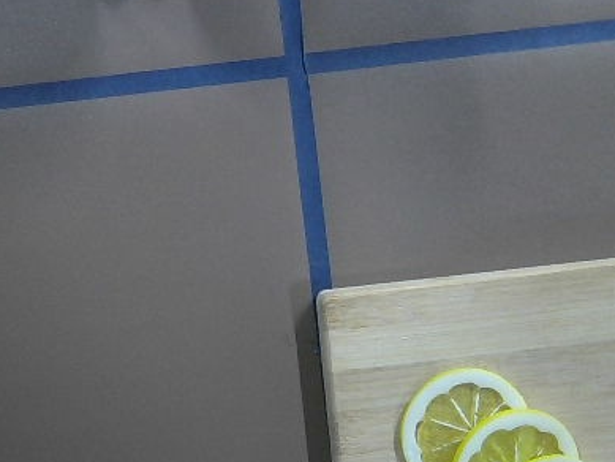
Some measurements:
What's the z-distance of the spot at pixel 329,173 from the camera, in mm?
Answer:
Depth: 355 mm.
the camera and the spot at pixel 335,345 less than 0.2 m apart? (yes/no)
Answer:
no
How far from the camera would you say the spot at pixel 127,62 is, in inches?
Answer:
The depth is 13.7 in.
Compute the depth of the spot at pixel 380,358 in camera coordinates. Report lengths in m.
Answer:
Somewhere near 0.343 m.
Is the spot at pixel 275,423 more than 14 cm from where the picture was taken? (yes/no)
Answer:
yes
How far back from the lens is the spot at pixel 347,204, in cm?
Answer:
Around 35.5 cm.
